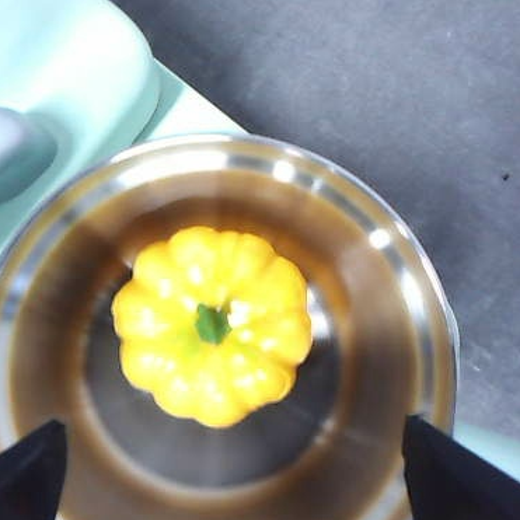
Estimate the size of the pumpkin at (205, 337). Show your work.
Physical size: about 7.6 cm
Edge pixels: (166, 412), (259, 237)
Apparent size = sqrt((259 - 166)^2 + (412 - 237)^2) = 198 px
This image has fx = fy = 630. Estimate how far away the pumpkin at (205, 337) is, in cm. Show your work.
Depth = focal length * physical size / apparent size = 630 * 7.6 / 198 = 24.2 cm
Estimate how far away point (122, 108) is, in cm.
25.8
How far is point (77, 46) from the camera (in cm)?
25.2
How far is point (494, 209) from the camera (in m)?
0.35
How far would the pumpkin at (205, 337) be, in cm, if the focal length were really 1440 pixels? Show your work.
Depth = focal length * physical size / apparent size = 1440 * 7.6 / 198 = 55.3 cm
